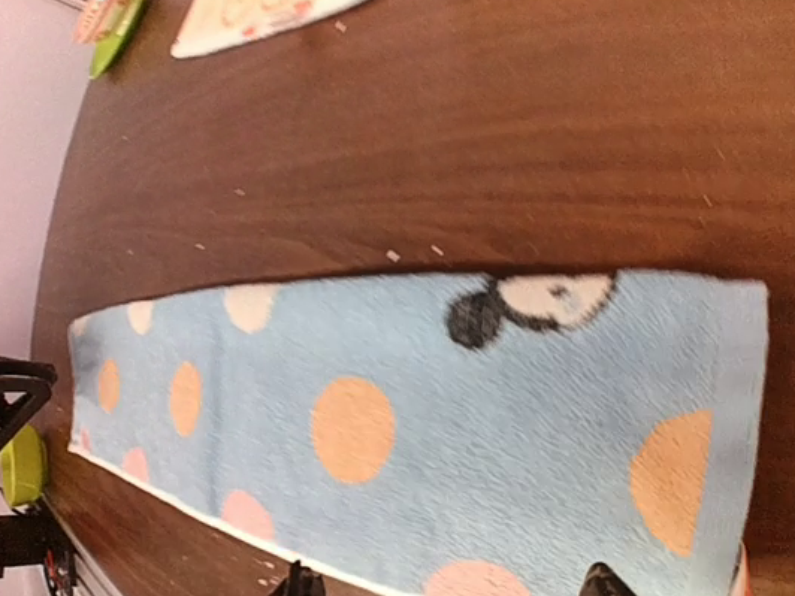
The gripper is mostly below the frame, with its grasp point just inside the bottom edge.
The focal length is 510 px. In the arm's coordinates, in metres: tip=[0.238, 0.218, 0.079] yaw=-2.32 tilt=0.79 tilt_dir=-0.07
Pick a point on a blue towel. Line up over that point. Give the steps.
Blue towel: pixel (449, 439)
Spot straight below the gripper: (562, 524)
Gap right in the picture ≈ -0.041 m
Gap up in the picture ≈ 0.027 m
Picture right, in the arm's axes = (cos(yaw), sin(yaw)) = (cos(-2.32), sin(-2.32)) = (-0.681, -0.732)
Picture up, in the arm's axes = (-sin(yaw), cos(yaw)) = (0.732, -0.681)
Move = gap right * picture right + gap up * picture up = -0.041 * (-0.681, -0.732) + 0.027 * (0.732, -0.681) = (0.048, 0.012) m
Target = tip + move = (0.238, 0.218) + (0.048, 0.012) = (0.286, 0.230) m
Distance to move = sqrt(0.048^2 + 0.012^2) = 0.049 m
Already lined up (within 0.02 m)? 0.049 >= 0.02, so no
